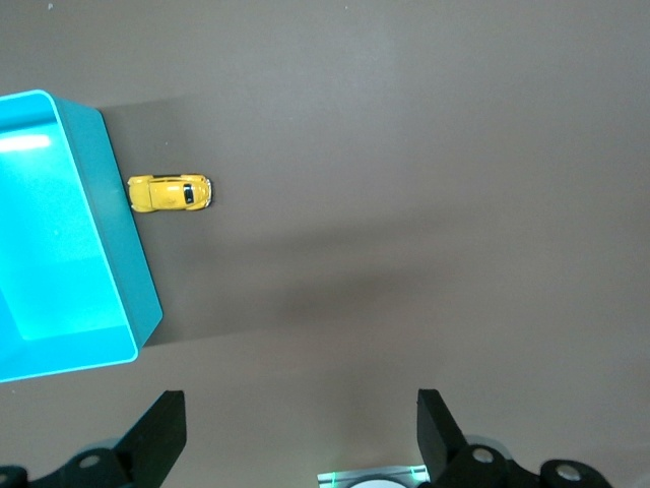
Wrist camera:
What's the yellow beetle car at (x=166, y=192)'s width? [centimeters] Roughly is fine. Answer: 4
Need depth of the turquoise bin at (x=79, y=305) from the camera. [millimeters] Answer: 574
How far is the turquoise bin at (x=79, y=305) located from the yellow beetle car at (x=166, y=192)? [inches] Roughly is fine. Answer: 9
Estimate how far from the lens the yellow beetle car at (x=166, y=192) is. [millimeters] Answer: 499
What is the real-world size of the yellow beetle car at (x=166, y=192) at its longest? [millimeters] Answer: 106
